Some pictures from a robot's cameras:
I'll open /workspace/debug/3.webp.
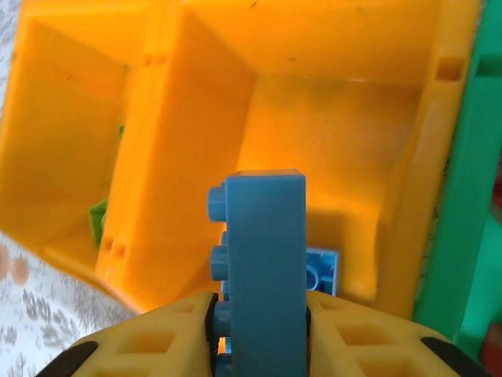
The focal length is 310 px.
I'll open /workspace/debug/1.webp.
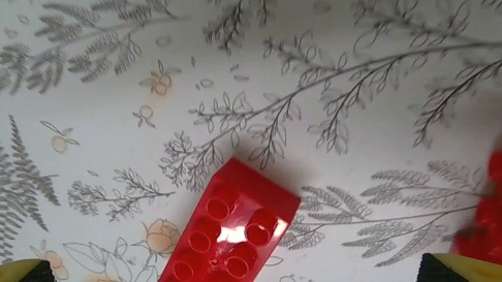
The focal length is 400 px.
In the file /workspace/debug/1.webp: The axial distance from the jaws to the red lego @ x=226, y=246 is 4 centimeters.
